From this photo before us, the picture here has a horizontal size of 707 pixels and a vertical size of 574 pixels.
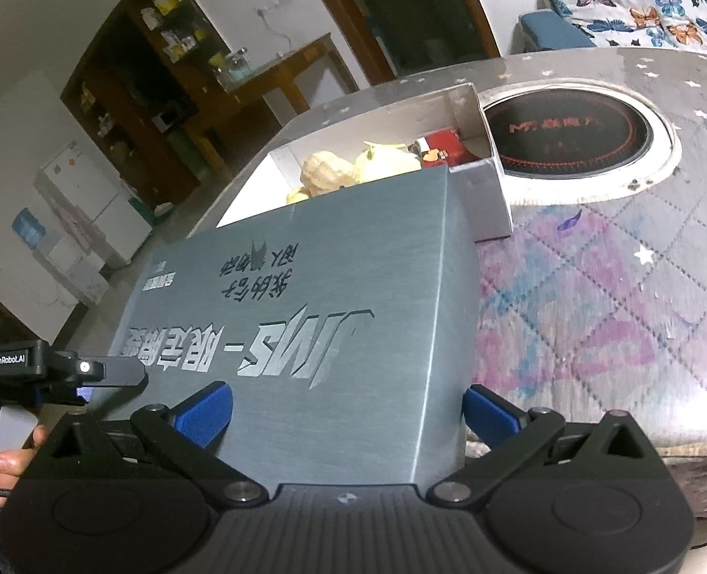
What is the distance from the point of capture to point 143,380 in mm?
187

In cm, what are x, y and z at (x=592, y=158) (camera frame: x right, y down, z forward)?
(23.2, -12.7, 27.3)

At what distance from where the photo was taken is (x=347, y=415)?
4.49 inches

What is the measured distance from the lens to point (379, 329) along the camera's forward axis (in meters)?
0.129

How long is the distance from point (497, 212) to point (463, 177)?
0.128 feet

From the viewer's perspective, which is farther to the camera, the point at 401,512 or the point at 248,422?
the point at 248,422

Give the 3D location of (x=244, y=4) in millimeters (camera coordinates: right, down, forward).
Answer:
(-726, -1949, 1786)

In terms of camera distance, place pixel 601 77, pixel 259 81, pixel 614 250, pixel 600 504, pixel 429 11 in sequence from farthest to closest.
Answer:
pixel 429 11 → pixel 259 81 → pixel 601 77 → pixel 614 250 → pixel 600 504

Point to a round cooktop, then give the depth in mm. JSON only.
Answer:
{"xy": [572, 135], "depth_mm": 309}

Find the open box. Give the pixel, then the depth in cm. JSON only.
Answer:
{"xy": [484, 200], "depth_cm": 23.4}

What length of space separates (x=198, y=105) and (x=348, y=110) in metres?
2.610

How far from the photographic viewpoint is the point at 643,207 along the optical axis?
0.672 ft

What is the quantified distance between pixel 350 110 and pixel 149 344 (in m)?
0.615

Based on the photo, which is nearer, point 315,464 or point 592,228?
point 315,464

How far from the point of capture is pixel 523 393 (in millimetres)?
174

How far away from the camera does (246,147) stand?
9.225ft

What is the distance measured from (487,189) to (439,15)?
3.513 metres

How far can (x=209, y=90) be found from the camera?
2552 millimetres

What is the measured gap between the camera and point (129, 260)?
3.149m
